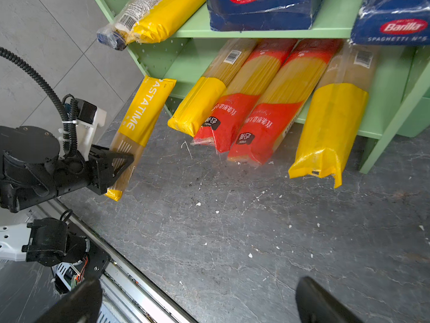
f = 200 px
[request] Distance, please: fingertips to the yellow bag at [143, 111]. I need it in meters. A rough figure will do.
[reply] 0.39 meters
